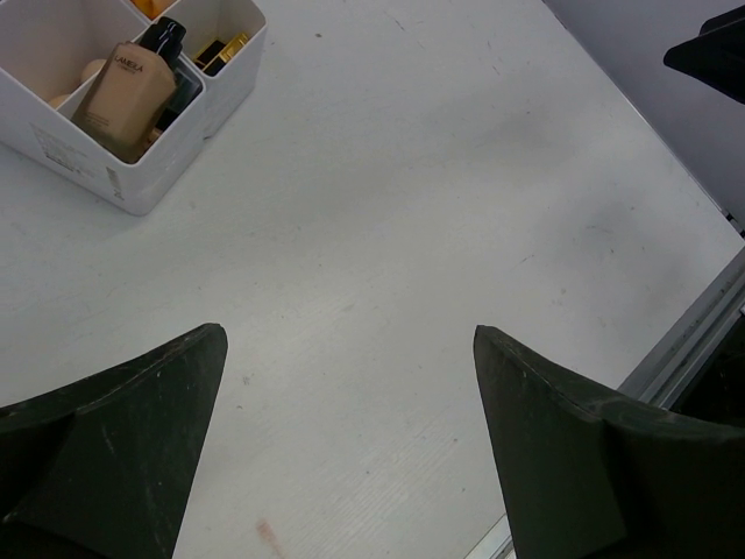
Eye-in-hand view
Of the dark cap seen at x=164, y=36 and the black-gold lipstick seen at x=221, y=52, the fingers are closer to the dark cap.
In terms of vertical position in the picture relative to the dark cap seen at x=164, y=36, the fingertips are further down.
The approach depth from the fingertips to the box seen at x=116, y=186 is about 6.7 inches.
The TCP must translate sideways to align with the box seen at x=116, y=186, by 6.6 inches left.
